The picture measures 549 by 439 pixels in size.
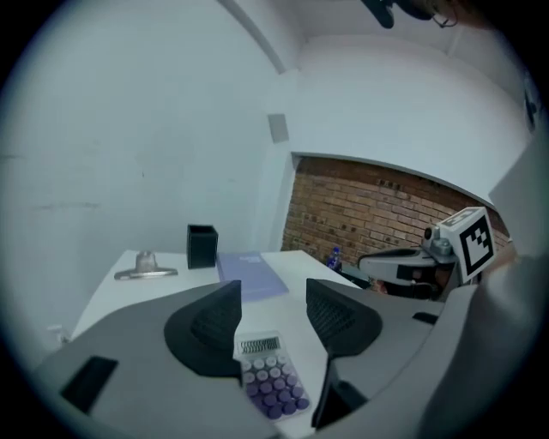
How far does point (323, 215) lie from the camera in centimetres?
117.1

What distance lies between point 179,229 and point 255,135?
830 mm

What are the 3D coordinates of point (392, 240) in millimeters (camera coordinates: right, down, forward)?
(1021, 188, 896)

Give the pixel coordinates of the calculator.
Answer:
[268,374]

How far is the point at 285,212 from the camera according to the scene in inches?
51.85

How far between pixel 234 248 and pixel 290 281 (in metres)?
0.685

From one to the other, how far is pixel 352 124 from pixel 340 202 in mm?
686

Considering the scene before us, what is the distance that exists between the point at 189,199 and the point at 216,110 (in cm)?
52.6

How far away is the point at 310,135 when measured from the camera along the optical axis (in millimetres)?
1005

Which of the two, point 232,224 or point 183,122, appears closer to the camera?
point 183,122

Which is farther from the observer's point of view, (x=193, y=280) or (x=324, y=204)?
(x=324, y=204)

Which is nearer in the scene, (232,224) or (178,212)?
(178,212)

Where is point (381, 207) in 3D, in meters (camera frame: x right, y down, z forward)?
(0.911, -0.096, 0.932)

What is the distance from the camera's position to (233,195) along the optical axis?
0.877 metres

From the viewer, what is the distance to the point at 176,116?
1.339 ft

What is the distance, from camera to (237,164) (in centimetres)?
82.7

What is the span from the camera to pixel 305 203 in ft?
4.081

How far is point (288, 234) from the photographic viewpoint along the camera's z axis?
135.1 cm
